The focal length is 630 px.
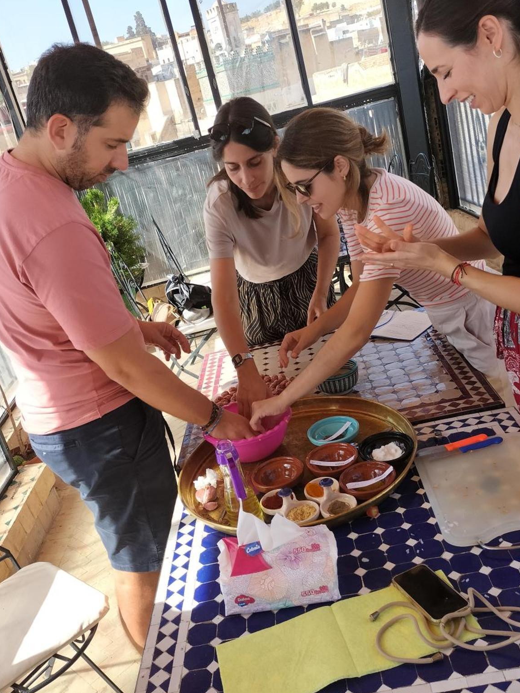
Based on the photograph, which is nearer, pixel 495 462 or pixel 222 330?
pixel 495 462

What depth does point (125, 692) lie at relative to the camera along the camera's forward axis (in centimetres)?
223

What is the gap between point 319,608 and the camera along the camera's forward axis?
3.72ft

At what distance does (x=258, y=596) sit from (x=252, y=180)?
146cm

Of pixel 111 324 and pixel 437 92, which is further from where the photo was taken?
pixel 437 92

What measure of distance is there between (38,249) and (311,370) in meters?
0.79

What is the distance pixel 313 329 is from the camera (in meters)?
2.20

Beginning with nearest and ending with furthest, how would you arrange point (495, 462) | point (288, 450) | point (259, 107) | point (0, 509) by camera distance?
point (495, 462)
point (288, 450)
point (259, 107)
point (0, 509)

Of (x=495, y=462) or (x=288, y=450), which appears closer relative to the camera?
(x=495, y=462)

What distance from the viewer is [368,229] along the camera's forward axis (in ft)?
5.54

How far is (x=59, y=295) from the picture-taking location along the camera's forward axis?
144 cm

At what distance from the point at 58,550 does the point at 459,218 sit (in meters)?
5.19

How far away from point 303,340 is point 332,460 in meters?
0.73

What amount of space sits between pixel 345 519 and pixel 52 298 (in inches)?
32.2

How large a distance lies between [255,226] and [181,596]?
1460mm

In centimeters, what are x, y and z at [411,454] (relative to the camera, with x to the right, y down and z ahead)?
(35, 25, 144)

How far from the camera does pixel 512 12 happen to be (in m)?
1.24

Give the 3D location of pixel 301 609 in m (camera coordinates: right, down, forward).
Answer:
(0.08, 0.48, 1.16)

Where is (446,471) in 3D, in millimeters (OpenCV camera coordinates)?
(415, 278, 1394)

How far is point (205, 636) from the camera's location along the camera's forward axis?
1.16 m

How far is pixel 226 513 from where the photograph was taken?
1.47m

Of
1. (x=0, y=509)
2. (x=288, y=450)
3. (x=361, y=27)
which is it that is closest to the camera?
(x=288, y=450)

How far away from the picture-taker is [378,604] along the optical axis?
1096mm
